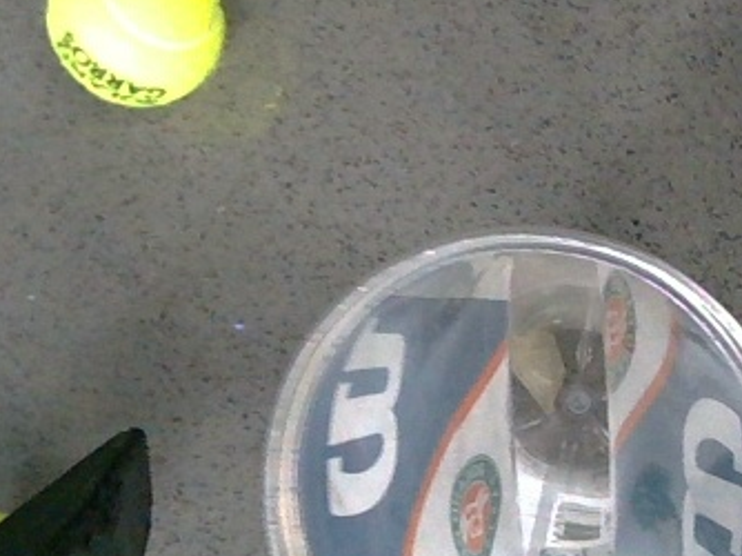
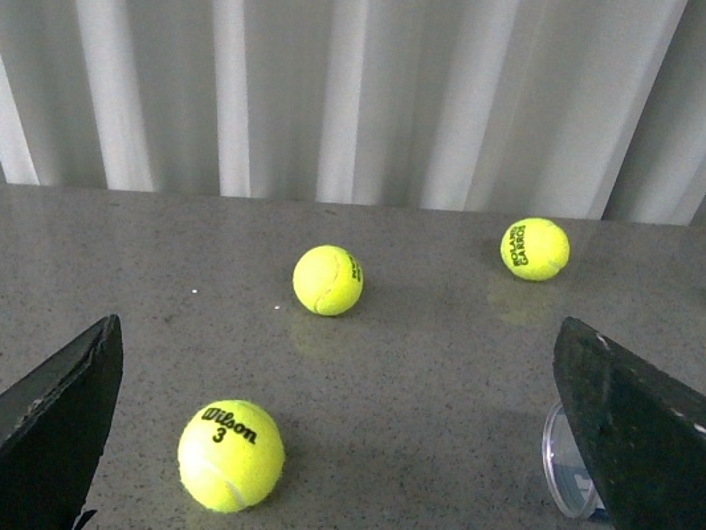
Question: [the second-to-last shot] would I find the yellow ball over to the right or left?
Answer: Left.

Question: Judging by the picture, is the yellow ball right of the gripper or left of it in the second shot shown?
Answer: Left.

